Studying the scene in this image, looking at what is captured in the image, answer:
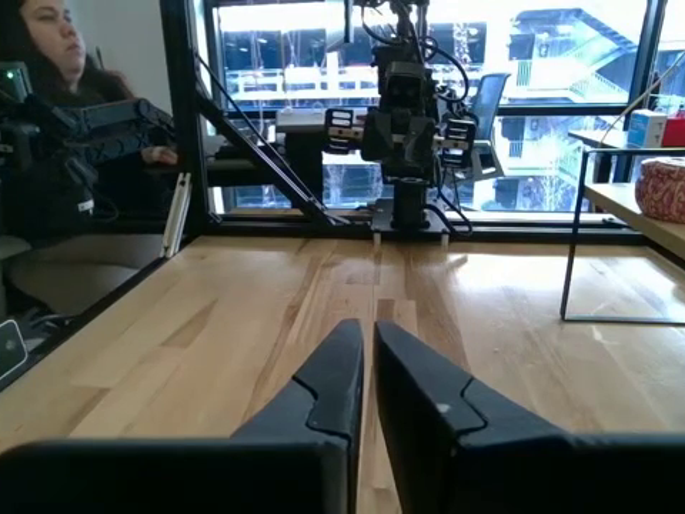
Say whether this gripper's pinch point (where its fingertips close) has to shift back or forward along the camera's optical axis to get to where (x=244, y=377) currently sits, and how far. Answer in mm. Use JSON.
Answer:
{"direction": "forward", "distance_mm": 300}

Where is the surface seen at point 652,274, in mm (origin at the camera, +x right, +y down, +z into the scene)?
(411, 24, 619)

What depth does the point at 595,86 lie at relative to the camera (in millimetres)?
3405

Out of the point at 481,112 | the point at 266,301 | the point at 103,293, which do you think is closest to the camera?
the point at 266,301

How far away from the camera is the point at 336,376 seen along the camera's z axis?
0.07 m

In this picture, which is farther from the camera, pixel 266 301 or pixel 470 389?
pixel 266 301

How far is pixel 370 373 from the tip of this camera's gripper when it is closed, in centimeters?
30.2

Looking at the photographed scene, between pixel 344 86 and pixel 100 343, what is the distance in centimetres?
330.1

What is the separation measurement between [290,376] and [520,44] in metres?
3.65

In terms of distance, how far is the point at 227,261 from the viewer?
68.0cm

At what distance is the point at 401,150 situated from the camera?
566 mm

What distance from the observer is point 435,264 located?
659 millimetres

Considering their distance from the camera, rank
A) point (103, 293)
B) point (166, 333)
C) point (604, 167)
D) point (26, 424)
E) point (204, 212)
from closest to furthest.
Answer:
point (26, 424), point (166, 333), point (103, 293), point (204, 212), point (604, 167)

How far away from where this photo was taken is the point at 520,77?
3.45 meters

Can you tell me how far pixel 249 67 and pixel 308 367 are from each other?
378.0 cm

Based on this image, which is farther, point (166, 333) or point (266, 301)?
point (266, 301)

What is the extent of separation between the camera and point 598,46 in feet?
10.92

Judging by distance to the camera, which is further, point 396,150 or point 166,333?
point 396,150

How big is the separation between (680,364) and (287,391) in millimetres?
480

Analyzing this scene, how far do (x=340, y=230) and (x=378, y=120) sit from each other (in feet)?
0.82

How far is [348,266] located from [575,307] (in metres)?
0.29

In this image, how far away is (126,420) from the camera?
1.174ft

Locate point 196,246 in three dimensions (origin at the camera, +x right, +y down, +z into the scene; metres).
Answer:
(-0.238, -0.017, 0.746)

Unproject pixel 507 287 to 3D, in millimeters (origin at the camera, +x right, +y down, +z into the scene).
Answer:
(206, 39, 586)

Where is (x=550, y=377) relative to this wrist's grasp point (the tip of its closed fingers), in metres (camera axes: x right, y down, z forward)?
(0.174, 0.087, 0.300)

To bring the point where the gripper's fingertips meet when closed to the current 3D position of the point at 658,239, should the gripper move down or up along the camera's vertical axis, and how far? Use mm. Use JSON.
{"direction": "up", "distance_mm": 31}

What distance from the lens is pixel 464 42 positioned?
3.40m
